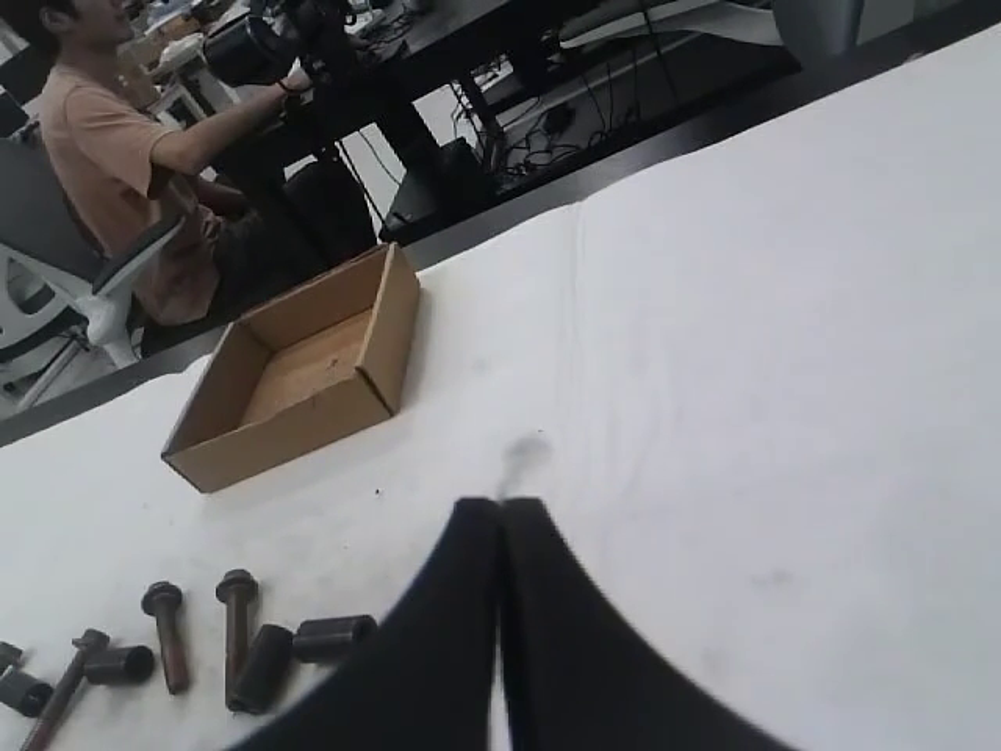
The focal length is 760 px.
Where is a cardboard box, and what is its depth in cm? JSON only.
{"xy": [307, 371], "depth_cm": 56.4}
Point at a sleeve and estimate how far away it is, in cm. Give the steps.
Pixel: (116, 136)
Edges: (65, 106), (150, 158)
Apparent size = √((150 - 65)² + (158 - 106)²) = 100 px
True size ≈ 20.4 cm
Distance from the camera = focal length × true size / apparent size = 760 × 20.4 / 100 = 155.0 cm
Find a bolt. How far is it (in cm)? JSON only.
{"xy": [161, 601], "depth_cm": 41.4}
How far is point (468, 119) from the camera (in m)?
2.875
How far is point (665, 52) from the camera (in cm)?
269.8
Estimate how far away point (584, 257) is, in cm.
49.2
